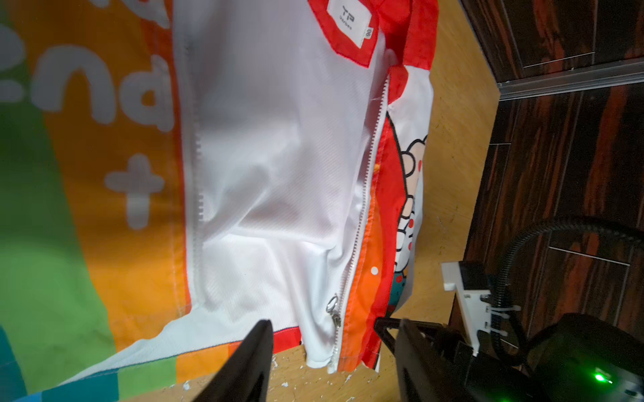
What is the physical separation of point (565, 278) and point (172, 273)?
0.69m

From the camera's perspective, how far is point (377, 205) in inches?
9.59

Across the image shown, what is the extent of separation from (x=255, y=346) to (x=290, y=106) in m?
0.13

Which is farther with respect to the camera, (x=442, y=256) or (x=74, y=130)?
(x=442, y=256)

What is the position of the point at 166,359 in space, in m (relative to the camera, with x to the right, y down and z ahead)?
(-0.123, 0.107, 0.167)

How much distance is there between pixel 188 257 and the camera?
0.13 meters

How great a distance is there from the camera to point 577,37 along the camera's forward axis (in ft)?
1.40

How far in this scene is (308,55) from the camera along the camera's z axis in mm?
165

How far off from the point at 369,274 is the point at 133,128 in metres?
0.23

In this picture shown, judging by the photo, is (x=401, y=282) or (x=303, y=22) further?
(x=401, y=282)

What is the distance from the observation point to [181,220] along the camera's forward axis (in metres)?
0.12

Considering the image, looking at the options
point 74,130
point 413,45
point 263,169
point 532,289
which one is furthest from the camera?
point 532,289

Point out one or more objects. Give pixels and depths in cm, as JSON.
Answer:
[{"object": "zipper slider", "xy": [334, 315], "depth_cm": 26.3}]

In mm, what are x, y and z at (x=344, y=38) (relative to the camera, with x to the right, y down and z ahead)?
(11, -134, 193)

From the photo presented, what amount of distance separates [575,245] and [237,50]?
687 millimetres

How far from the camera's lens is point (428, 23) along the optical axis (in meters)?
0.24

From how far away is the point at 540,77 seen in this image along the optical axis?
1.782 ft

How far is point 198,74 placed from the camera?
0.12 m
